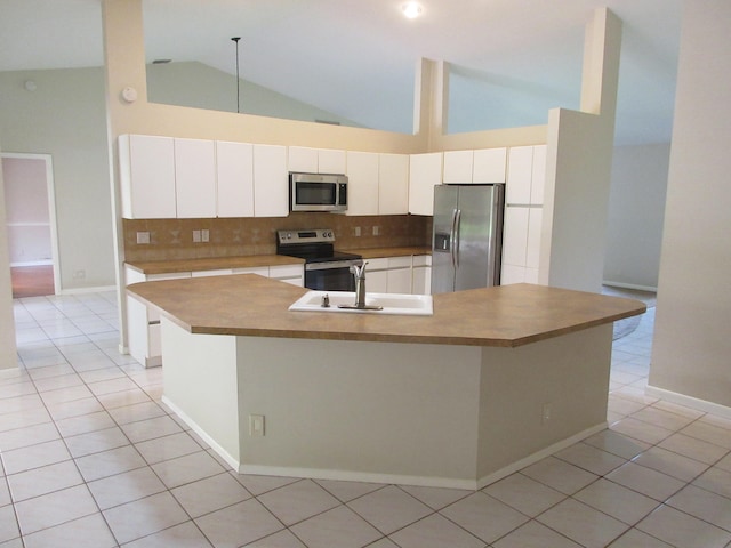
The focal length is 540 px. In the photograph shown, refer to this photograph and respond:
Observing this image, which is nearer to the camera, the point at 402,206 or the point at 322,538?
the point at 322,538

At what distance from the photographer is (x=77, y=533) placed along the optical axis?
235cm

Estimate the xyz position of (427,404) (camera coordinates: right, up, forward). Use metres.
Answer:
(0.31, -0.66, 2.72)

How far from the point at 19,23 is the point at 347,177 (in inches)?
130

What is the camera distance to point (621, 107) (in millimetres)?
6898

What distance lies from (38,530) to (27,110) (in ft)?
21.4

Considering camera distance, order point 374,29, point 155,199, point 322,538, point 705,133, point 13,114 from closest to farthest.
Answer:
point 322,538, point 705,133, point 155,199, point 374,29, point 13,114

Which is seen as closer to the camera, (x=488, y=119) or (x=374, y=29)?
(x=374, y=29)

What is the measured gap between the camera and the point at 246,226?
5492 mm

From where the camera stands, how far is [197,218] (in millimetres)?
5102

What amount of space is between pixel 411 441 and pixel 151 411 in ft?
6.36

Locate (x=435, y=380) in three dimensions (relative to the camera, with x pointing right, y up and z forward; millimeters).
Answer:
(351, -534, 2691)

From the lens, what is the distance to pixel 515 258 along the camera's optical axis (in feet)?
16.5

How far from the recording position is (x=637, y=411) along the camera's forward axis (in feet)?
12.6

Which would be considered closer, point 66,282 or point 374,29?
point 374,29

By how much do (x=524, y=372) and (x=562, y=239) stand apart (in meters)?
2.20

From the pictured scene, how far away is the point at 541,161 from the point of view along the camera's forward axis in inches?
187

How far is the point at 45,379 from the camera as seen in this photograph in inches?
170

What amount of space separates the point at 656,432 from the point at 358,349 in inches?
86.4

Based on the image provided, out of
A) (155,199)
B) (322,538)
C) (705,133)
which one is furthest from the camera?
(155,199)

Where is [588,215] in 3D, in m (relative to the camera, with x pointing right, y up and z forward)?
(2.04, 0.54, 4.93)

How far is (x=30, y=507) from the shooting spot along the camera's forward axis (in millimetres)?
2547

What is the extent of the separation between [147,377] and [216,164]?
6.30 feet
